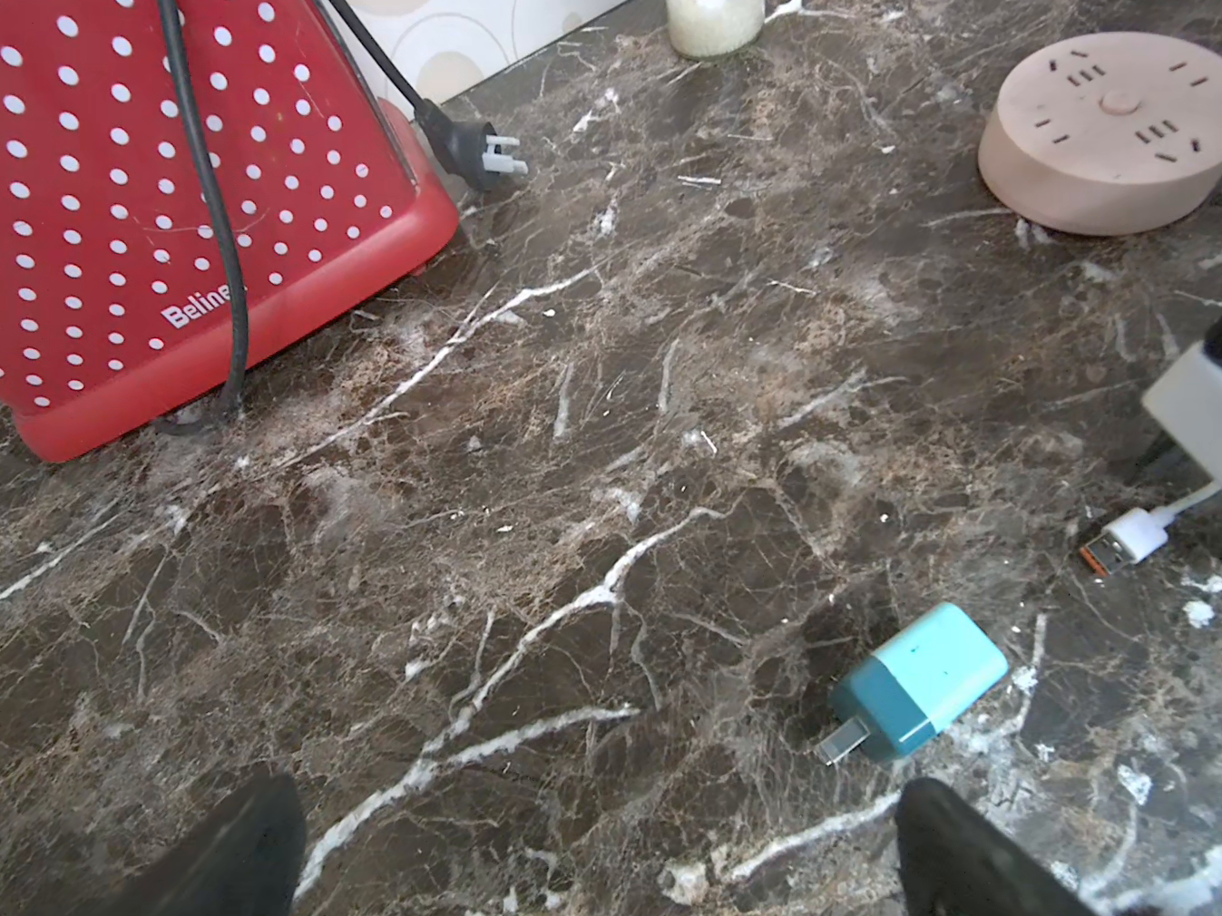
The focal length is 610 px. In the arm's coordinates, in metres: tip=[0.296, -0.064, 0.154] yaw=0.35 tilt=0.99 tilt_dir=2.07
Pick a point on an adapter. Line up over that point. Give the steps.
Adapter: pixel (922, 682)
Spot straight below the gripper: (688, 814)
Offset right in the picture ≈ 0.079 m
Offset up in the picture ≈ 0.033 m
Picture right, in the arm's axes = (cos(yaw), sin(yaw)) = (cos(0.35), sin(0.35)) = (0.939, 0.343)
Picture up, in the arm's axes = (-sin(yaw), cos(yaw)) = (-0.343, 0.939)
Move = offset right × picture right + offset up × picture up = 0.079 × (0.939, 0.343) + 0.033 × (-0.343, 0.939) = (0.063, 0.058) m
Goal = tip + move = (0.296, -0.064) + (0.063, 0.058) = (0.359, -0.006) m
Length of the move = √(0.063² + 0.058²) = 0.086 m
Lined up to begin with (within 0.02 m)? 0.086 ≥ 0.02, so no
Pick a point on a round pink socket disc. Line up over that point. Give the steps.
Round pink socket disc: pixel (1117, 133)
Spot straight below the gripper: (688, 814)
Offset right in the picture ≈ 0.217 m
Offset up in the picture ≈ 0.253 m
Picture right, in the arm's axes = (cos(yaw), sin(yaw)) = (cos(0.35), sin(0.35)) = (0.939, 0.343)
Picture up, in the arm's axes = (-sin(yaw), cos(yaw)) = (-0.343, 0.939)
Move = offset right × picture right + offset up × picture up = 0.217 × (0.939, 0.343) + 0.253 × (-0.343, 0.939) = (0.117, 0.312) m
Goal = tip + move = (0.296, -0.064) + (0.117, 0.312) = (0.413, 0.248) m
Length of the move = √(0.117² + 0.312²) = 0.333 m
Lined up to begin with (within 0.02 m)? 0.333 ≥ 0.02, so no
